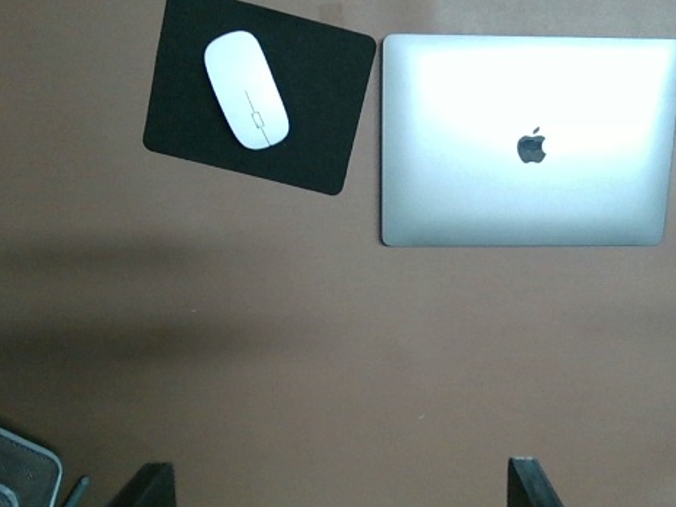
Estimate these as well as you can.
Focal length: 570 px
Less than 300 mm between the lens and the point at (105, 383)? no
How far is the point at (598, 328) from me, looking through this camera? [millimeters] 607 mm
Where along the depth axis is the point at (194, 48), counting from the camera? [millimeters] 564 mm
